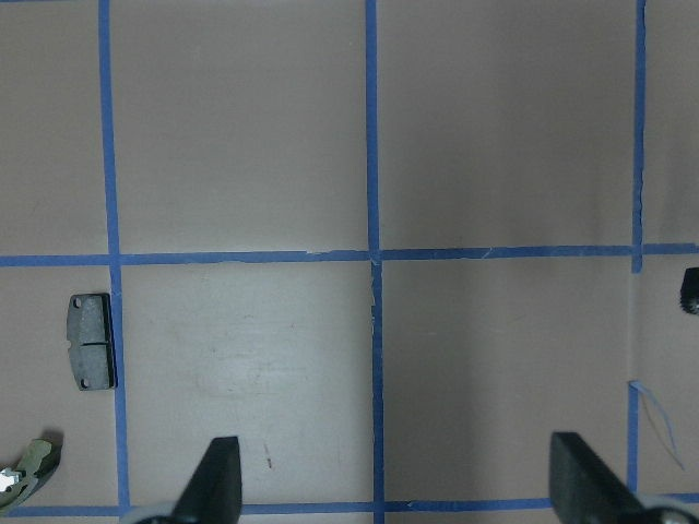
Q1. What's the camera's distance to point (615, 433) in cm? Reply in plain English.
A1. It's roughly 47.8 cm from the lens.

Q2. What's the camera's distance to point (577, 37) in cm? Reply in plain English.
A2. Close to 45.7 cm.

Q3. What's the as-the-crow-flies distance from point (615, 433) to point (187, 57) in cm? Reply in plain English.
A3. It comes to 52.9 cm.

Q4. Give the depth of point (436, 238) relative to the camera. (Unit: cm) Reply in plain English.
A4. About 46.7 cm.

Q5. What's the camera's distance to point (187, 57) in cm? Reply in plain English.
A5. I'd say 45.7 cm.

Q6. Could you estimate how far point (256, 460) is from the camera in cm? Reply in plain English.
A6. Point (256, 460) sits about 47.8 cm away.

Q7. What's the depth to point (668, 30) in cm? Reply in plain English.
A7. About 45.7 cm.

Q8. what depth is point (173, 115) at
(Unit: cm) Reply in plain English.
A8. Maybe 46.0 cm.

